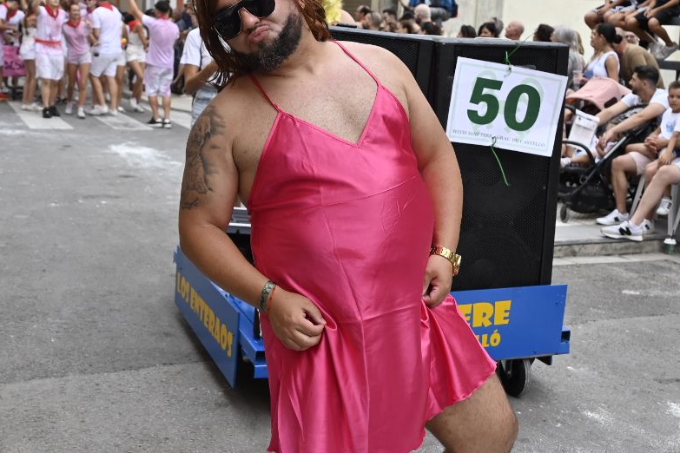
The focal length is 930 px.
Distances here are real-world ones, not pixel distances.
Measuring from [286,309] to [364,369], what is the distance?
0.78ft

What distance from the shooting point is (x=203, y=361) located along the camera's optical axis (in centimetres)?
457

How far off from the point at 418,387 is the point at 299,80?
805 millimetres

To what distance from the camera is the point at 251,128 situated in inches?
87.0

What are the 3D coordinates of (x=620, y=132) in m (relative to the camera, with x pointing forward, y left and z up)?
(8.17, -2.52, 0.85)

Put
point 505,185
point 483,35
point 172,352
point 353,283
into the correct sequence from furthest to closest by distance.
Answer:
point 483,35
point 172,352
point 505,185
point 353,283

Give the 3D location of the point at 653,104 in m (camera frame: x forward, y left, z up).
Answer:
(8.05, -2.78, 1.08)

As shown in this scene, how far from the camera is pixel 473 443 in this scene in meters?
2.40

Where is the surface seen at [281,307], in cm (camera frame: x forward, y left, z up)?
(215, 13, -19)

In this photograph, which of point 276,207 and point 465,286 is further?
point 465,286

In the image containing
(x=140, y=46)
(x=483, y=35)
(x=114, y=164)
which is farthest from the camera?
(x=140, y=46)

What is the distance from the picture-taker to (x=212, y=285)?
14.1 ft

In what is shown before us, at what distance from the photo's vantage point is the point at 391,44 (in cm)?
363

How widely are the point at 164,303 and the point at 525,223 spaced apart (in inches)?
96.2

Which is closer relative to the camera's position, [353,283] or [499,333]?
[353,283]

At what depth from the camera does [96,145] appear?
11.5 meters

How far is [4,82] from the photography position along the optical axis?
18104 mm

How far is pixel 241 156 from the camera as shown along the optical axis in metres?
2.22

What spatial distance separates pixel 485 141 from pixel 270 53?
171 centimetres

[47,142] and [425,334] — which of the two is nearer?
[425,334]

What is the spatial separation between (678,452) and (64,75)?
12.7 metres

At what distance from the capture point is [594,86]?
355 inches

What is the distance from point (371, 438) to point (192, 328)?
9.13ft
